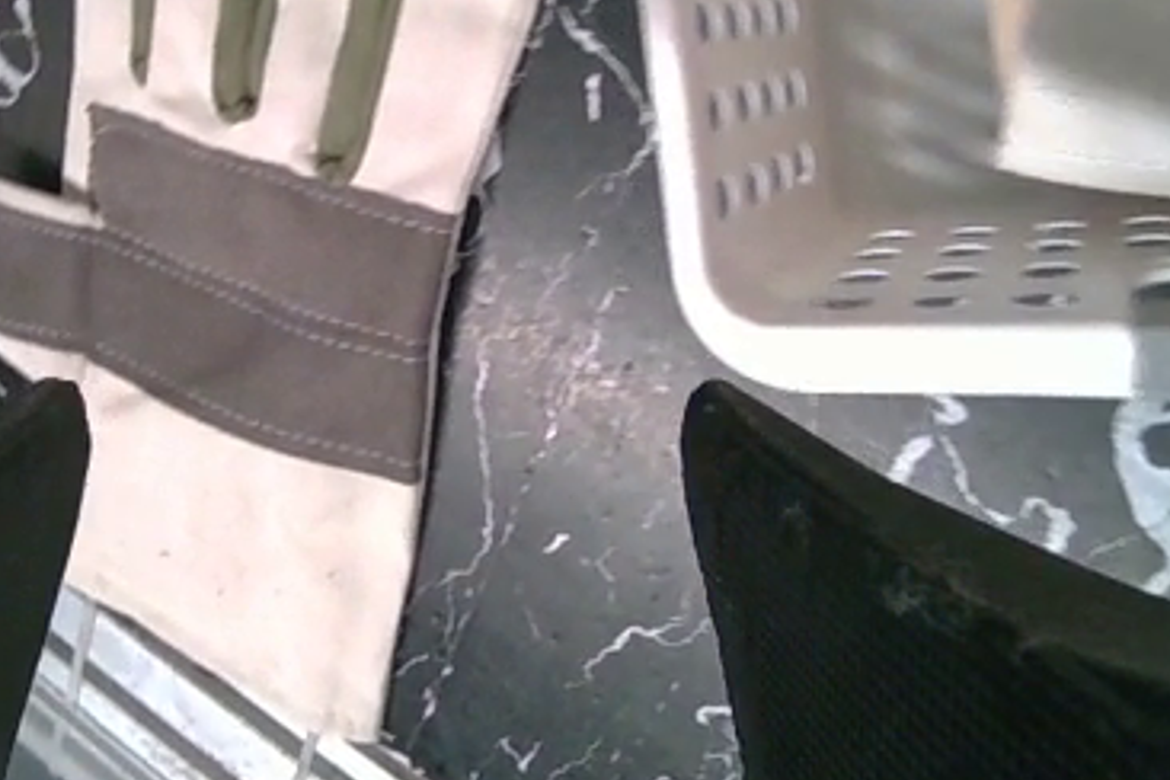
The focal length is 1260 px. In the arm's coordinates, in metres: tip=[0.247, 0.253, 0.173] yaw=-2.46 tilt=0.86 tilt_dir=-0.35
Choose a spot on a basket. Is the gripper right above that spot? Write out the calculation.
Basket: at (855, 250)
Where the gripper would land: (755, 237)
Error right in the image ≈ 0.028 m
Error up in the image ≈ 0.004 m
Image right, in the arm's axes = (cos(yaw), sin(yaw)) = (cos(-2.46), sin(-2.46)) = (-0.777, -0.630)
Image up, in the arm's axes = (-sin(yaw), cos(yaw)) = (0.630, -0.777)
Move = error right · image right + error up · image up = 0.028 · (-0.777, -0.630) + 0.004 · (0.630, -0.777) = (-0.019, -0.021) m
New position = tip + move = (0.247, 0.253) + (-0.019, -0.021) = (0.228, 0.232) m
Distance to move = √((-0.019)² + (-0.021)²) = 0.028 m
Lined up (within 0.02 m)? 0.028 ≥ 0.02, so no
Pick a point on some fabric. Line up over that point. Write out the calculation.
Fabric: at (298, 33)
Where the gripper would land: (755, 237)
Error right in the image ≈ -0.115 m
Error up in the image ≈ 0.046 m
Image right, in the arm's axes = (cos(yaw), sin(yaw)) = (cos(-2.46), sin(-2.46)) = (-0.777, -0.630)
Image up, in the arm's axes = (-sin(yaw), cos(yaw)) = (0.630, -0.777)
Move = error right · image right + error up · image up = -0.115 · (-0.777, -0.630) + 0.046 · (0.630, -0.777) = (0.118, 0.037) m
New position = tip + move = (0.247, 0.253) + (0.118, 0.037) = (0.365, 0.290) m
Distance to move = √(0.118² + 0.037²) = 0.124 m
Lined up before the move (within 0.02 m)? 0.124 ≥ 0.02, so no
